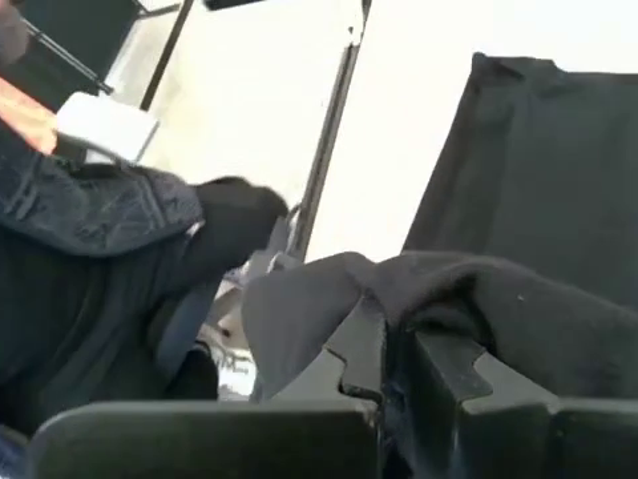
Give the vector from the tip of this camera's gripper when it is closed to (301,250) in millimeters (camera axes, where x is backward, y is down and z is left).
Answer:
(-343, -7, 35)

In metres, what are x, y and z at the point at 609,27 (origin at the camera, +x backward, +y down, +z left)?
(-0.404, -0.209, -0.287)

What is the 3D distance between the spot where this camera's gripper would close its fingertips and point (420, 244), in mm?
300

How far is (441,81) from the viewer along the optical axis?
0.46m

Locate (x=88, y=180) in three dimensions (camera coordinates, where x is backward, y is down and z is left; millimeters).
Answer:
(-691, -92, 359)

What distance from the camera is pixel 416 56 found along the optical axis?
487 mm

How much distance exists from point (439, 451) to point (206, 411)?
47 millimetres

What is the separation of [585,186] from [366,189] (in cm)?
20.2

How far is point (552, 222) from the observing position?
34.7 cm

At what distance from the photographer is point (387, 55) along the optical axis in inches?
19.88

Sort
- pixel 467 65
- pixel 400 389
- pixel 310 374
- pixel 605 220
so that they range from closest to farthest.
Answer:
pixel 310 374, pixel 400 389, pixel 605 220, pixel 467 65

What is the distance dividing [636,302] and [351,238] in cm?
24.5

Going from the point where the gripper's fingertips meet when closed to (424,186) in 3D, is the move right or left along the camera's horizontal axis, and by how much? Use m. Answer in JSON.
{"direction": "right", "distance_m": 0.088}

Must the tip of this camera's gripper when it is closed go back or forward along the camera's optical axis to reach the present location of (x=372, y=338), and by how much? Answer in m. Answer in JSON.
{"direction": "back", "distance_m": 0.031}

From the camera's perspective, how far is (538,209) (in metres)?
0.35

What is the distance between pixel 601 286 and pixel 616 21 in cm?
27.8

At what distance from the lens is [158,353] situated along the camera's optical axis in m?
0.76

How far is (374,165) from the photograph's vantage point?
1.501 ft

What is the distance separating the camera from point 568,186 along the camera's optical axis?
0.35 metres

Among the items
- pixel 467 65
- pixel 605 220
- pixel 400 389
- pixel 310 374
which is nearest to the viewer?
pixel 310 374

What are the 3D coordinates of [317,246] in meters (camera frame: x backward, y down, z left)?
(-0.447, 0.008, 0.001)

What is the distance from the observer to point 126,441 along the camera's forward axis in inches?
1.39

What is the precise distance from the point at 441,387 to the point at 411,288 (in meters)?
0.03

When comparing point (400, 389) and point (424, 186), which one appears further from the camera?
point (424, 186)

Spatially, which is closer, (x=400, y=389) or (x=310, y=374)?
(x=310, y=374)

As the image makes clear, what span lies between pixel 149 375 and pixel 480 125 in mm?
660
